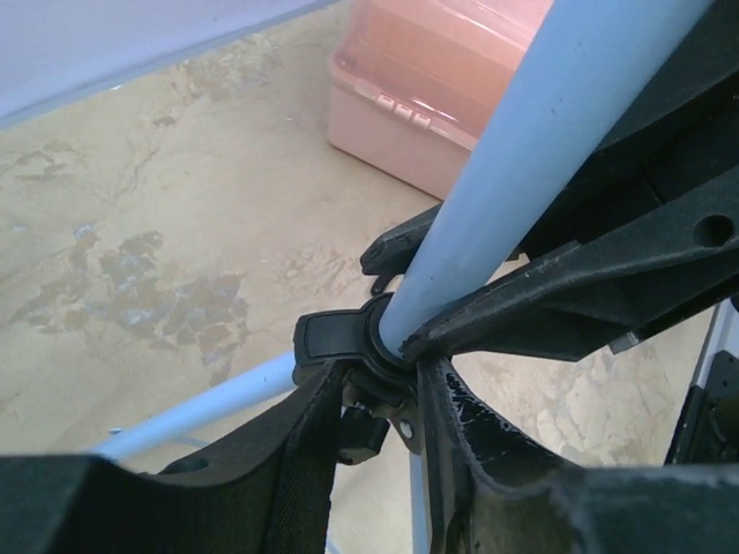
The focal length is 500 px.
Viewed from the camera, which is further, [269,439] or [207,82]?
[207,82]

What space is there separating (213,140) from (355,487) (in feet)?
1.276

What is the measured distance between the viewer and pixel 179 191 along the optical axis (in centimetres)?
51.0

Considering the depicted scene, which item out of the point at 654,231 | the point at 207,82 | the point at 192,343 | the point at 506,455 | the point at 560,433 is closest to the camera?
the point at 506,455

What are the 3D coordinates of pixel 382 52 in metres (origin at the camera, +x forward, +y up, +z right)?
(0.470, 0.212, 0.013)

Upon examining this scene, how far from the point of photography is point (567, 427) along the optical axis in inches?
18.39

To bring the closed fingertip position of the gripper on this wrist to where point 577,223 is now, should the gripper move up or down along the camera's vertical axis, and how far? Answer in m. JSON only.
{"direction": "up", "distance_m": 0.044}

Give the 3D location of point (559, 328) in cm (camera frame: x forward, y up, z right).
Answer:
(15.3, -1.6, 6.0)

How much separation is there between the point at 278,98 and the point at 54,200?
272 mm

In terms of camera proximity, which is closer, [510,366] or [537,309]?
[537,309]

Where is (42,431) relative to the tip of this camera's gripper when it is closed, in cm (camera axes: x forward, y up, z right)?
(22.2, -8.3, -23.7)

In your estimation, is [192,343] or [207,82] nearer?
[192,343]

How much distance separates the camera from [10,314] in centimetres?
41.0

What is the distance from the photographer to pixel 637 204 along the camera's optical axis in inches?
5.72

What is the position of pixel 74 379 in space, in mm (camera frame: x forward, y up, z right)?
(394, -78, -223)

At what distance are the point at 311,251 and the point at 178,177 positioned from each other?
154mm

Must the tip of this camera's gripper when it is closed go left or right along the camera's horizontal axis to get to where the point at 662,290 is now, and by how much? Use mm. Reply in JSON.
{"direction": "right", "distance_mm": 82}

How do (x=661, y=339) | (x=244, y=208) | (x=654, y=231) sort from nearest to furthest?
(x=654, y=231)
(x=244, y=208)
(x=661, y=339)

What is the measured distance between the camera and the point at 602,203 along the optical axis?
15.2cm

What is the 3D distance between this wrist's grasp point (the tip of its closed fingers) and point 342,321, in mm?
19

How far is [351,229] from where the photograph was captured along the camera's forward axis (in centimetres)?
53.7

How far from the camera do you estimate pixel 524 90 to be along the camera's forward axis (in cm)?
8.6

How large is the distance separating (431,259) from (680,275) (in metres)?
0.077

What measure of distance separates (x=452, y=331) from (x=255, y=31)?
2.220 ft

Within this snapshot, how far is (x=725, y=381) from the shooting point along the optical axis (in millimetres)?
531

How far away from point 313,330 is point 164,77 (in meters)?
0.546

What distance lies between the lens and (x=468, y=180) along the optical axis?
10.3 centimetres
